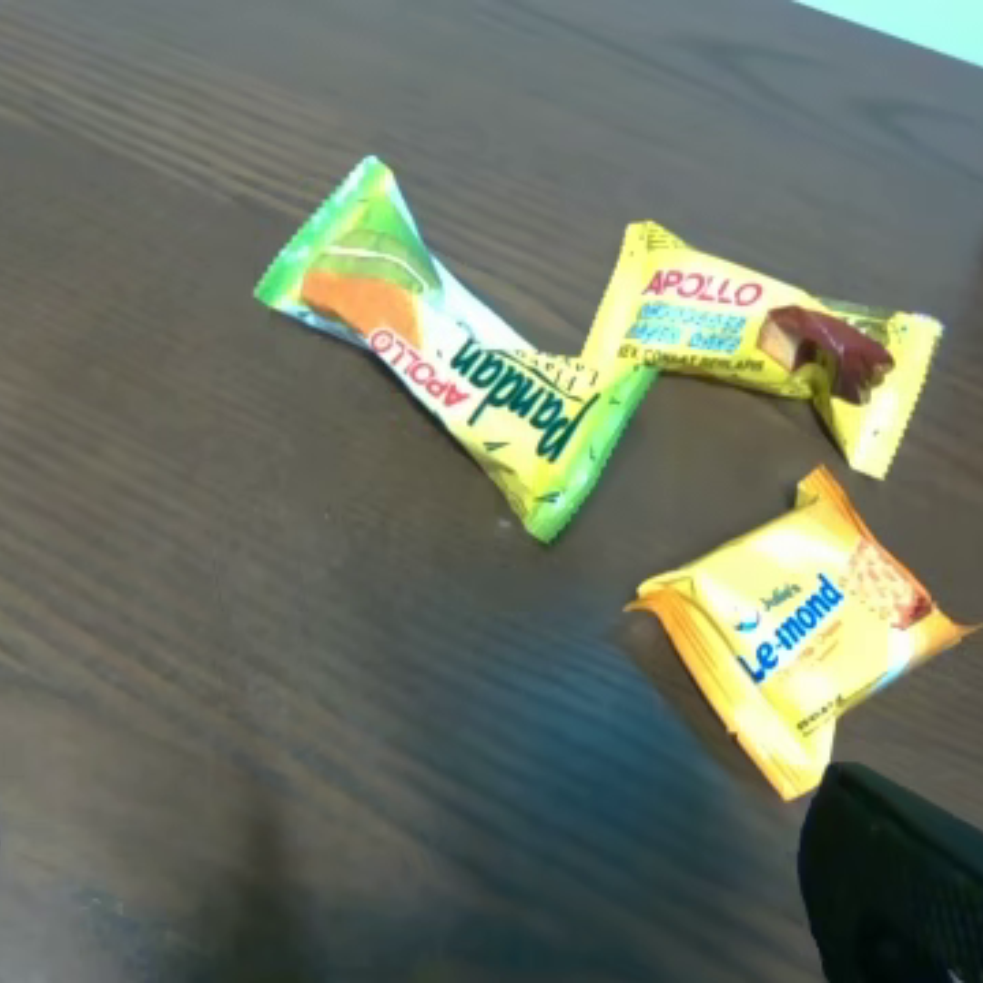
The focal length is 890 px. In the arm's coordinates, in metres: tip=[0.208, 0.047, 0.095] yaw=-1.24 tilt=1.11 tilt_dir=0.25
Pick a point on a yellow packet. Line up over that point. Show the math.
Yellow packet: pixel (801, 615)
Going straight down, the gripper lands at: (299, 971)
Offset right in the image ≈ 0.116 m
Offset up in the image ≈ 0.079 m
Image right, in the arm's axes = (cos(yaw), sin(yaw)) = (cos(-1.24), sin(-1.24)) = (0.325, -0.946)
Image up, in the arm's axes = (-sin(yaw), cos(yaw)) = (0.946, 0.325)
Move = offset right × image right + offset up × image up = 0.116 × (0.325, -0.946) + 0.079 × (0.946, 0.325) = (0.112, -0.084) m
Goal = tip + move = (0.208, 0.047) + (0.112, -0.084) = (0.320, -0.037) m
Distance to move = √(0.112² + (-0.084)²) = 0.140 m
Lined up to begin with (within 0.02 m)? 0.140 ≥ 0.02, so no
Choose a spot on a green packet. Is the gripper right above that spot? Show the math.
Green packet: pixel (533, 408)
Going straight down, the gripper lands at: (299, 971)
Offset right in the image ≈ 0.050 m
Offset up in the image ≈ 0.134 m
Image right, in the arm's axes = (cos(yaw), sin(yaw)) = (cos(-1.24), sin(-1.24)) = (0.325, -0.946)
Image up, in the arm's axes = (-sin(yaw), cos(yaw)) = (0.946, 0.325)
Move = offset right × image right + offset up × image up = 0.050 × (0.325, -0.946) + 0.134 × (0.946, 0.325) = (0.143, -0.004) m
Goal = tip + move = (0.208, 0.047) + (0.143, -0.004) = (0.351, 0.043) m
Distance to move = √(0.143² + (-0.004)²) = 0.143 m
Lined up (within 0.02 m)? 0.143 ≥ 0.02, so no
